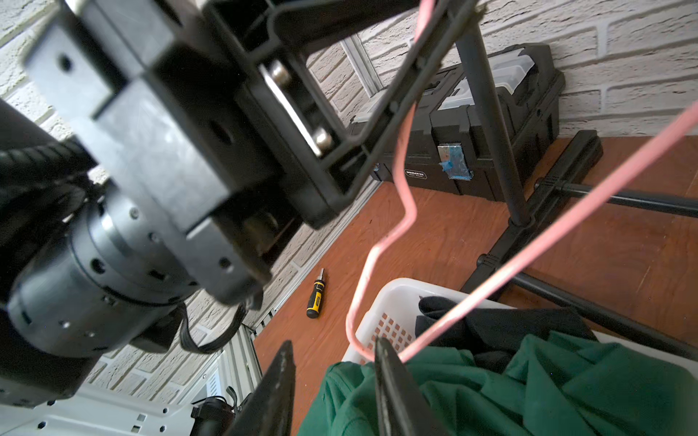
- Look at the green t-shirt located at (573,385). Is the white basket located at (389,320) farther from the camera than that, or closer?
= farther
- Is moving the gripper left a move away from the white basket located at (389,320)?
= Yes.
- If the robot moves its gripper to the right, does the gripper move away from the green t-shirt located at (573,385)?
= No.
